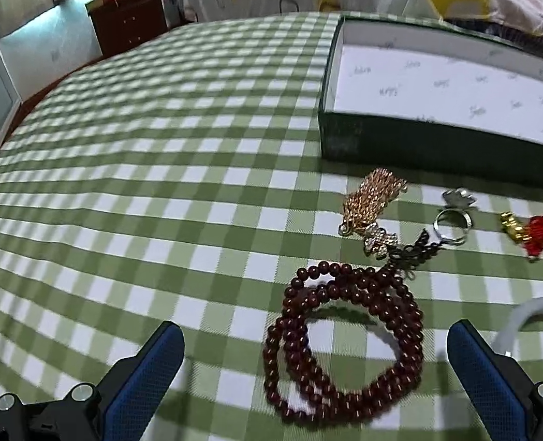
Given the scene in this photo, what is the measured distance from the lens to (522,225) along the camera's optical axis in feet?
0.444

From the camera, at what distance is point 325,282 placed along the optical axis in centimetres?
13.8

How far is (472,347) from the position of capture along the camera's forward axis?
0.081m

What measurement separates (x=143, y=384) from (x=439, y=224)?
152 mm

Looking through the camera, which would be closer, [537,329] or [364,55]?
[537,329]

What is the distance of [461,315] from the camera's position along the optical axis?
11.8 cm

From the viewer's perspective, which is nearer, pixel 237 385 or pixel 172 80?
pixel 237 385

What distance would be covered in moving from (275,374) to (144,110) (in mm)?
251

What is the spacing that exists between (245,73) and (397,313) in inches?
10.05

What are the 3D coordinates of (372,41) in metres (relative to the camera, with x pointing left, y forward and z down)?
(-0.103, 0.297, -0.197)

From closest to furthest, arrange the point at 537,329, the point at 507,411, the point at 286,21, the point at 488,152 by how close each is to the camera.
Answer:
the point at 507,411
the point at 537,329
the point at 488,152
the point at 286,21

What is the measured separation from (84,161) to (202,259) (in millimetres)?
161

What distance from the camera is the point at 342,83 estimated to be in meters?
0.247

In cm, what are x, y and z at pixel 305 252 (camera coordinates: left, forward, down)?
(-1.6, 15.1, 1.5)

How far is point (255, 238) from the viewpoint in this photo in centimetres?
16.0

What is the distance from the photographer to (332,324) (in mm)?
126

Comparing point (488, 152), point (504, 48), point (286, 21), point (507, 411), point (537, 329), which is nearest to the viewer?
point (507, 411)

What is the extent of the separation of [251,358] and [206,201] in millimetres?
94

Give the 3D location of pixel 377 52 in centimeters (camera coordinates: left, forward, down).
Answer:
(-10.5, 29.0, -18.0)

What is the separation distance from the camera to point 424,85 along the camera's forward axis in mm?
238

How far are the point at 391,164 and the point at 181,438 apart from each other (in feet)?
0.587

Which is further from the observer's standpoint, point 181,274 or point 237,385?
point 181,274

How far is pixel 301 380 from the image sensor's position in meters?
0.111
